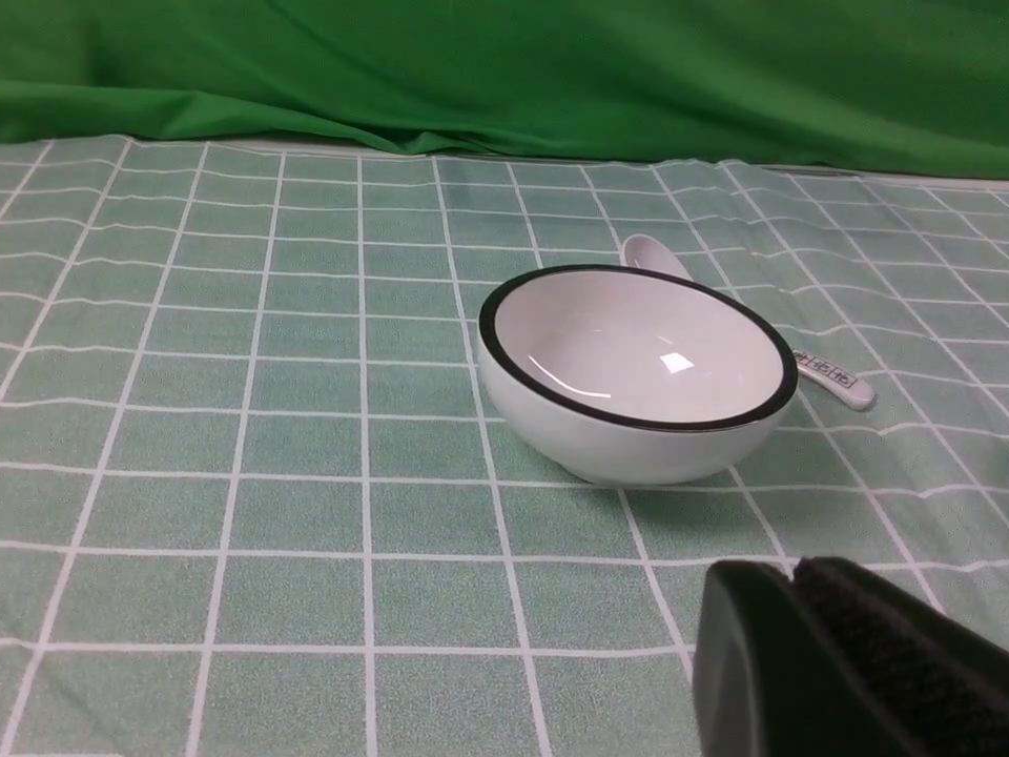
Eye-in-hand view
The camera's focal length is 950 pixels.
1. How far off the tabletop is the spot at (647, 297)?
Its height is 4.5 centimetres.
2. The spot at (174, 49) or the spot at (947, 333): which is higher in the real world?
The spot at (174, 49) is higher.
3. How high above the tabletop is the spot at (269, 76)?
Its height is 3.8 centimetres.
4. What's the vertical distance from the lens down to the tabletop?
It's 22.7 centimetres up.
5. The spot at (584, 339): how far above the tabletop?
Its height is 3.2 centimetres.
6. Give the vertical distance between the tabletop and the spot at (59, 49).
It's 4.6 centimetres up.
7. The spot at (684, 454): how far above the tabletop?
It's 4.2 centimetres up.
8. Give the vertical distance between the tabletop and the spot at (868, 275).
It's 0.0 centimetres up.
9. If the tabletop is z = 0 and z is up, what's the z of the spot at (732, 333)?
It's 4.5 centimetres up.
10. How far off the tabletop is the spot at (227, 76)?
Its height is 3.6 centimetres.
